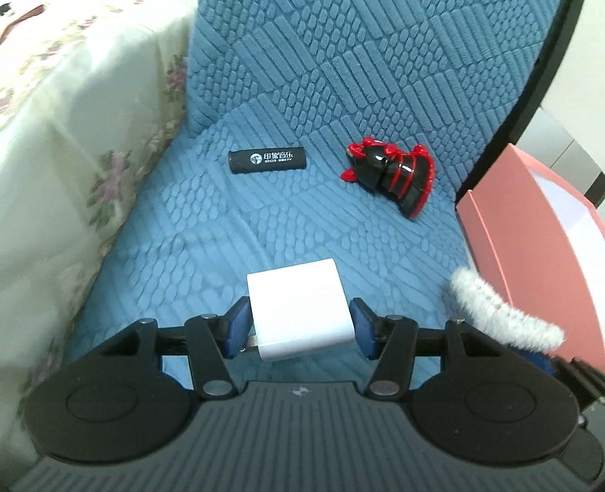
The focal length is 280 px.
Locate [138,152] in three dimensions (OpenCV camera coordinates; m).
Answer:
(-0.146, -0.078, 0.216)

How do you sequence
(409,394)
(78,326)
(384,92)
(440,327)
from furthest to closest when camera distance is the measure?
(384,92)
(440,327)
(78,326)
(409,394)

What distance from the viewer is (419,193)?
25.9 centimetres

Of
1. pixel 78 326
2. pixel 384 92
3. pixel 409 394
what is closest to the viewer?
pixel 409 394

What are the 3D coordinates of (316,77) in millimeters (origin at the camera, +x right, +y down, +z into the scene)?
(15, -159, 244)

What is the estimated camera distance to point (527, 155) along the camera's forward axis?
0.252 metres

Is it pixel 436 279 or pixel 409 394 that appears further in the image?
pixel 436 279

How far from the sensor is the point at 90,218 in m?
0.160

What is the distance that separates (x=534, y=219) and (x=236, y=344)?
282mm

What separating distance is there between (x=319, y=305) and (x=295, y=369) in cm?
7.1

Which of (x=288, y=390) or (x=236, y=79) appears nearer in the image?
(x=288, y=390)

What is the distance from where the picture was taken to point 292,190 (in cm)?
28.0

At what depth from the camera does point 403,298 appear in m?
0.233

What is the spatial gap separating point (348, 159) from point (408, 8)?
0.182 m

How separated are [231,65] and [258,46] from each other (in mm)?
34

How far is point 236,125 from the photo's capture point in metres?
0.285

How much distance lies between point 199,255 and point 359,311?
5.41 inches

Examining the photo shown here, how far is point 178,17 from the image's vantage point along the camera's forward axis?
0.211 m

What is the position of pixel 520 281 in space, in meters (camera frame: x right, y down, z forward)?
(0.218, 0.041, 0.216)

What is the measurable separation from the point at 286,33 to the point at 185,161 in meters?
0.160

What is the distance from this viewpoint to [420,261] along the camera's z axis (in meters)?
0.265

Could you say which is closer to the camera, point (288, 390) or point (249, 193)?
point (288, 390)

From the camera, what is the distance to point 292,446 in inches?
1.72
